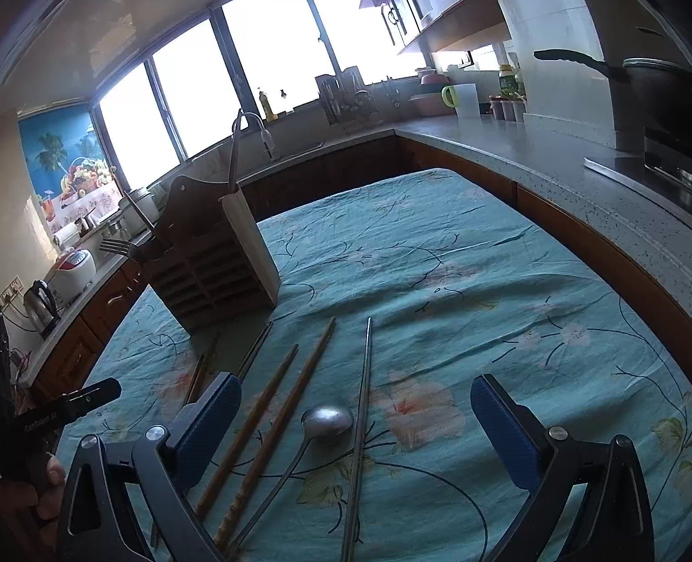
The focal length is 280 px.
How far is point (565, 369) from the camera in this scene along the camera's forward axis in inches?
5.36

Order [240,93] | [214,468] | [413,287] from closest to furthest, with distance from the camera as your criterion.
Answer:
[214,468]
[413,287]
[240,93]

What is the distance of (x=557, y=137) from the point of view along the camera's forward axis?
432mm

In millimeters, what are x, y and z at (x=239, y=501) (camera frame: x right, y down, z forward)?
(-73, 145, 131)

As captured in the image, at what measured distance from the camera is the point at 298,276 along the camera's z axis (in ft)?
1.159

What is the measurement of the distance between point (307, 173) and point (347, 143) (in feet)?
0.751

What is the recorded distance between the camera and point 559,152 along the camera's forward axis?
336 millimetres

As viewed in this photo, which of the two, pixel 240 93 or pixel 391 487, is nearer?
pixel 391 487

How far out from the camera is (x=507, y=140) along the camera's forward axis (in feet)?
1.527

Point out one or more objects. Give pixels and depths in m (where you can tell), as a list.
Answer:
- kettle [42,305]
- slatted wooden utensil holder [212,265]: 0.277 m
- long metal chopstick [364,412]: 0.171 m
- spoon [328,420]: 0.169 m

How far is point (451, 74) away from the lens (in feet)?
4.213

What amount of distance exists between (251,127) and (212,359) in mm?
1725

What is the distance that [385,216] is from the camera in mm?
418

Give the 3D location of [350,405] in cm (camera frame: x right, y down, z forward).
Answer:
(0.2, 8.7, 18.0)

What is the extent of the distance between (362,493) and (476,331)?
14.1 centimetres

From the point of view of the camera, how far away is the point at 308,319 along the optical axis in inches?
10.69

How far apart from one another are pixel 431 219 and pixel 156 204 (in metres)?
2.051

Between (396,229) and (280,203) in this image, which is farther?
(280,203)
